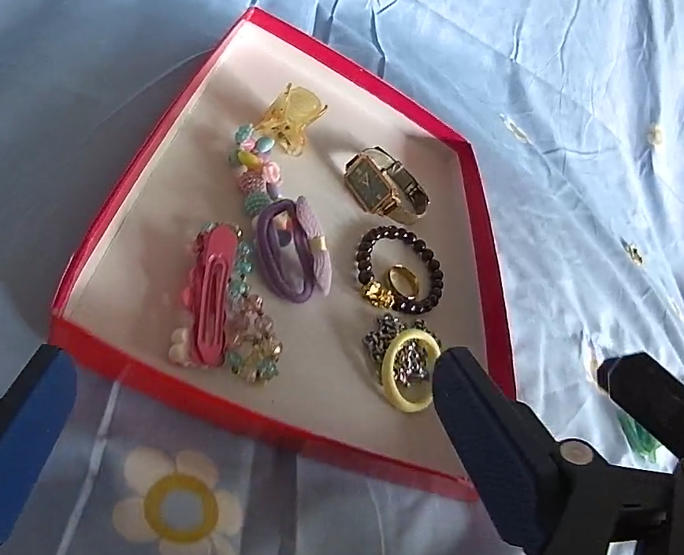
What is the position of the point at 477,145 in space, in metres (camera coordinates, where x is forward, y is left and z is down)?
(0.434, -0.130, -0.120)

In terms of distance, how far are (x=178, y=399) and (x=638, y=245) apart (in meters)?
0.65

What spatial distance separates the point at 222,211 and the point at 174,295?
5.7 centimetres

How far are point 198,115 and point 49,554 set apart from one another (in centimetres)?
23.2

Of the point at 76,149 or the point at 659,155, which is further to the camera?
the point at 659,155

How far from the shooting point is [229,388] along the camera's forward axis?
0.18m

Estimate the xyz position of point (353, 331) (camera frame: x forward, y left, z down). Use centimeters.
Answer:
(23.7, -0.6, 2.6)

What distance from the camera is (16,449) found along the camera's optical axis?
70 mm

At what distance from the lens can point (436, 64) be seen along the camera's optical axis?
51.2cm

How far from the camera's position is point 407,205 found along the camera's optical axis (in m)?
0.33

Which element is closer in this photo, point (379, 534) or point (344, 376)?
point (379, 534)

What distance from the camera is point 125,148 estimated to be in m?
0.22

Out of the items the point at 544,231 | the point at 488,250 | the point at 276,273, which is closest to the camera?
the point at 276,273

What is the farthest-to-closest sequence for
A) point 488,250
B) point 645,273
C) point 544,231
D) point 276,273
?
point 645,273 > point 544,231 > point 488,250 > point 276,273

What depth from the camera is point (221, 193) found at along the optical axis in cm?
23.4

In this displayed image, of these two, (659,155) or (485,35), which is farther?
(659,155)

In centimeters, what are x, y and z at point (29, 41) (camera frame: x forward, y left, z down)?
(23.2, 19.2, -14.7)

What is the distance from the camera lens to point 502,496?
0.272 feet

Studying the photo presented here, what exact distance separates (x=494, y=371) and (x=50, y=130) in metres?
0.26

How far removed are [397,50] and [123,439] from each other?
1.541 ft

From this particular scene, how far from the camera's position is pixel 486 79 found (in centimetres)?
55.1

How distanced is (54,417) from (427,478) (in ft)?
0.49

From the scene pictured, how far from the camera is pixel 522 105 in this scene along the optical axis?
563mm
